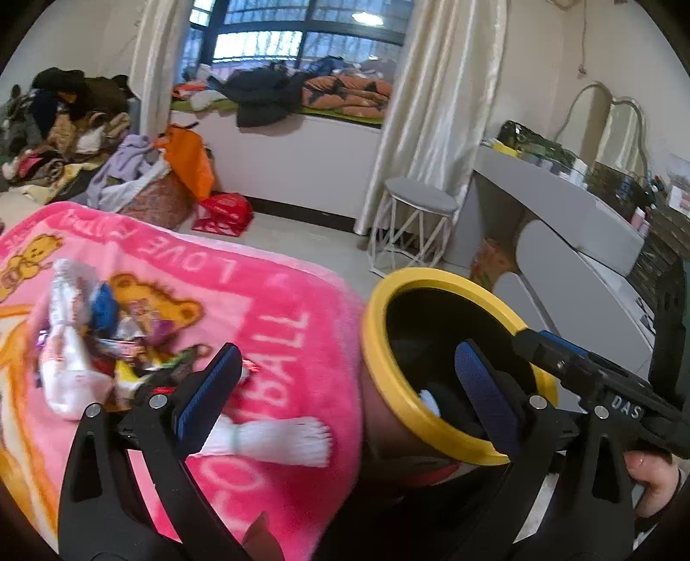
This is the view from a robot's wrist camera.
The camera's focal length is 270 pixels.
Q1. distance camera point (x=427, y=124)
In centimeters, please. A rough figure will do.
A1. roughly 110 centimeters

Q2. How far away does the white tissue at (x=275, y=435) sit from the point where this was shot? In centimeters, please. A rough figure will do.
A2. roughly 15 centimeters

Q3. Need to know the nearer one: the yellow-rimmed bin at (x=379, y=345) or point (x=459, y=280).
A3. the yellow-rimmed bin at (x=379, y=345)

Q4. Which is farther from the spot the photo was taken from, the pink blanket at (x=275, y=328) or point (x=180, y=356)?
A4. the pink blanket at (x=275, y=328)

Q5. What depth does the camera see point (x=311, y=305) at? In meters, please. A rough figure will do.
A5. roughly 0.31 meters

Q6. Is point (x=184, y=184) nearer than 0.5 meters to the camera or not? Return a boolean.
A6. false

